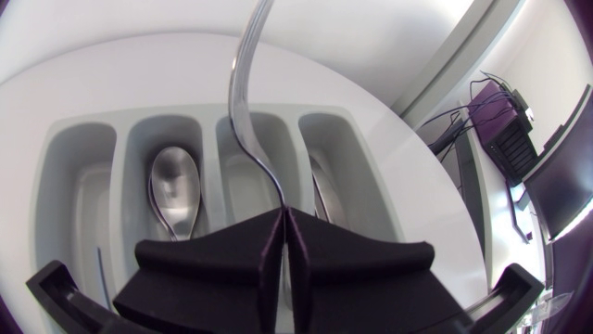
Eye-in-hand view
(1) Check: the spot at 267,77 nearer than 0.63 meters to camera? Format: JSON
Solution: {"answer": true}
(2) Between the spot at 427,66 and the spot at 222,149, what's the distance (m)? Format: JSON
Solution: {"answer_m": 0.364}
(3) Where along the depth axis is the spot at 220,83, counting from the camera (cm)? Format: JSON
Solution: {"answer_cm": 24.7}
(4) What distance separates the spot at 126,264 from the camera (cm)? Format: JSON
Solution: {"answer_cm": 7.7}
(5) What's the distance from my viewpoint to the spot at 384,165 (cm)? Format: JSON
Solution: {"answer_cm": 26.3}
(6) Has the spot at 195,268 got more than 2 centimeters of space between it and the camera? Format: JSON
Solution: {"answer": true}
